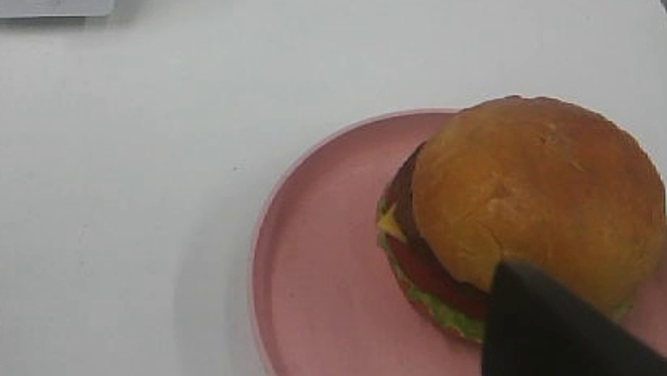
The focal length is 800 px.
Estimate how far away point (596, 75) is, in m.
0.490
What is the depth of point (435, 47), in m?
0.509
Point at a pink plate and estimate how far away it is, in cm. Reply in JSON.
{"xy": [335, 344], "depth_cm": 36.0}
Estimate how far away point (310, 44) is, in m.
0.514
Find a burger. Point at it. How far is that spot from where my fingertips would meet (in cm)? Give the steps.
Where the fingertips would meet: pixel (248, 313), depth ≈ 12.0 cm
Burger: pixel (524, 213), depth ≈ 31.7 cm
Ahead = object depth - fingertip depth = 31.7 - 12.0 = 19.7 cm
Right of the fingertips ≈ 10.9 cm
Down from the fingertips ≈ 1.2 cm
Straight-line distance = √(ahead² + right² + down²) = √(19.7² + 10.9² + 1.2²) = 22.5 cm
